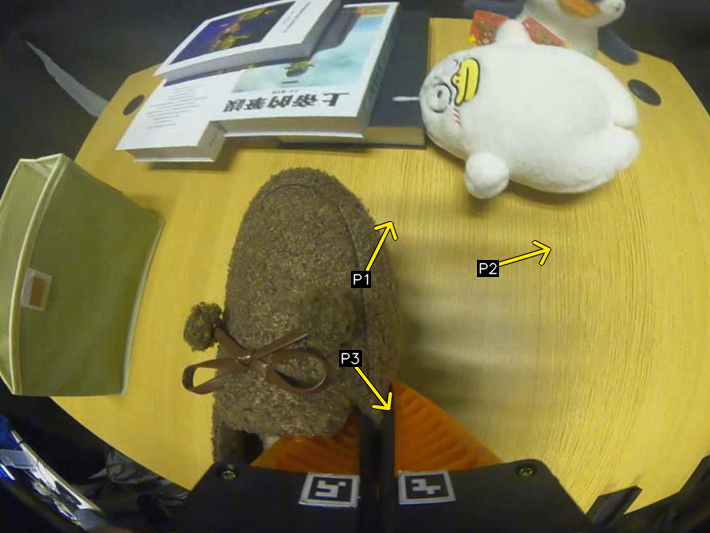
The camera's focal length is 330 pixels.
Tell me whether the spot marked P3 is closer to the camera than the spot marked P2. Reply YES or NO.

YES

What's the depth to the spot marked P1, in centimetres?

30.1 cm

